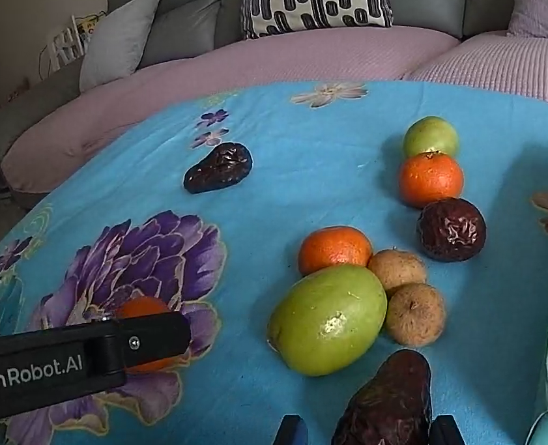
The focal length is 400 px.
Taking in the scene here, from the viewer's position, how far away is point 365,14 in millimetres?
805

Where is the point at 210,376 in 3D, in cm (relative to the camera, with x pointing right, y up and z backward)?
(-3.0, -6.6, -16.7)

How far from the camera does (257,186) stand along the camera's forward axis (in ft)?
0.968

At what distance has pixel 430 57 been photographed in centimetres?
68.4

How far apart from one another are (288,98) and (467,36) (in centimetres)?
67.4

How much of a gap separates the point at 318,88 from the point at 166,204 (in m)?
0.240

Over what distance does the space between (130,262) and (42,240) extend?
0.504 ft

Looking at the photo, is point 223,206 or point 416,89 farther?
point 416,89

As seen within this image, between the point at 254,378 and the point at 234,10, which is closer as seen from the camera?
the point at 254,378

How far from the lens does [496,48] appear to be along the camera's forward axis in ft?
1.723

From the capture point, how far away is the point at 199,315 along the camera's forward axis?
0.659 ft

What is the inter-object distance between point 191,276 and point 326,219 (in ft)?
0.279

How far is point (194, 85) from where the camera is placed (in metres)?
0.739

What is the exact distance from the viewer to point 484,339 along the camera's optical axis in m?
0.140

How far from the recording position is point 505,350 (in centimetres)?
13.2

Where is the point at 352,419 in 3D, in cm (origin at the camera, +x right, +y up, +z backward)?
(2.3, -5.9, -10.8)

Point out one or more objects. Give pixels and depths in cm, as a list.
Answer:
- big green fruit (329, 320): 13.9 cm
- dark wrinkled date-shaped fruit (384, 430): 9.9 cm
- round dark fruit (451, 229): 17.0 cm
- small green fruit (430, 135): 24.7 cm

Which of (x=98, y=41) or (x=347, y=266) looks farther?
(x=98, y=41)
